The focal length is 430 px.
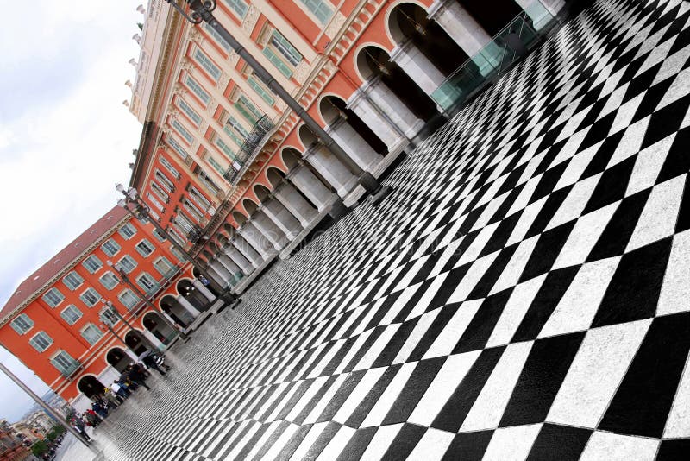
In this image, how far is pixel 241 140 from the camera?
78.3 ft

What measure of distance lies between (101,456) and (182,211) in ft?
80.0

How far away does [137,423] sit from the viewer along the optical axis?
46.7ft

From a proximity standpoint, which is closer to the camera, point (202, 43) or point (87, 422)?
point (202, 43)

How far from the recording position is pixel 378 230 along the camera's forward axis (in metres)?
10.0

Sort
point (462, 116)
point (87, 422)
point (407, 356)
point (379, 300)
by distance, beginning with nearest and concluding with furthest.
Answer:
point (407, 356) < point (379, 300) < point (462, 116) < point (87, 422)

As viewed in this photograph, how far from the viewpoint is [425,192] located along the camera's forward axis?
904 cm

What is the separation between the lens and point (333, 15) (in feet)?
51.4

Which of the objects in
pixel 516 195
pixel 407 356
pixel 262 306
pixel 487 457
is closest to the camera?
pixel 487 457

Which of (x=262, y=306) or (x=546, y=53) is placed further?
(x=262, y=306)

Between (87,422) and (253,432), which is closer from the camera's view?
(253,432)

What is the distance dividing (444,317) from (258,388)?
166 inches

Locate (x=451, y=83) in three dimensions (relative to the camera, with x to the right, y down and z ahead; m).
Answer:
(3.21, -4.43, 12.98)

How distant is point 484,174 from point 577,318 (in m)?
4.34

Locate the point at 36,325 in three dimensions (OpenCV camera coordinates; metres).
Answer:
(-23.70, 7.26, 33.09)

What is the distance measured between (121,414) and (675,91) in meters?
23.7

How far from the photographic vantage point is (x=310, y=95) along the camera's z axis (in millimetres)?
17906

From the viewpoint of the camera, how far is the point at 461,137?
10672 mm

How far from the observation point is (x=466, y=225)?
5.43m

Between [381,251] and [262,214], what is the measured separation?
18922 millimetres

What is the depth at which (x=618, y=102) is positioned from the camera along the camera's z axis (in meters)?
4.71

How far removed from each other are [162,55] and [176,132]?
20.0ft

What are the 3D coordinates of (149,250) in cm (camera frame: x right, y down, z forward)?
(-1838, 191, 4050)
